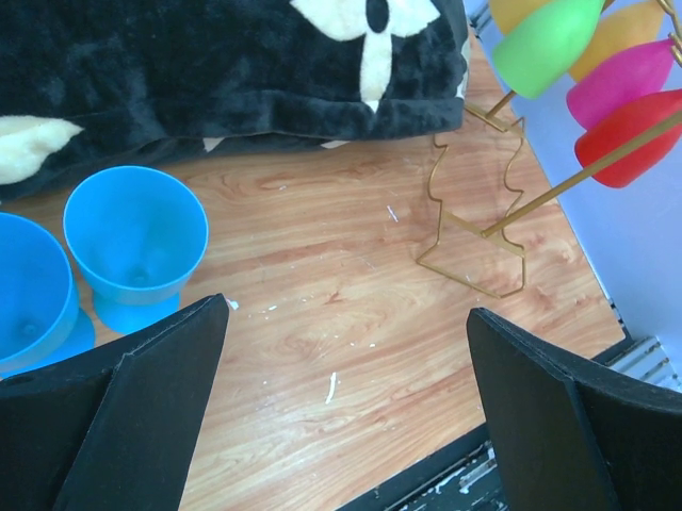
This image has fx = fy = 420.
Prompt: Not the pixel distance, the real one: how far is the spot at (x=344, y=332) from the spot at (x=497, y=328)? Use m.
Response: 0.367

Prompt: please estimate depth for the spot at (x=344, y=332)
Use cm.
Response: 47.8

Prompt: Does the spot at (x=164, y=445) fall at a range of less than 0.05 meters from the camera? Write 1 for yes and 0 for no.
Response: 0

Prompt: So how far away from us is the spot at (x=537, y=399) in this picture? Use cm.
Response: 9.3

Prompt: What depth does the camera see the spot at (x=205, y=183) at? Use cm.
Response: 46.8

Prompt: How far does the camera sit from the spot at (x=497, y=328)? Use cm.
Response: 12.0

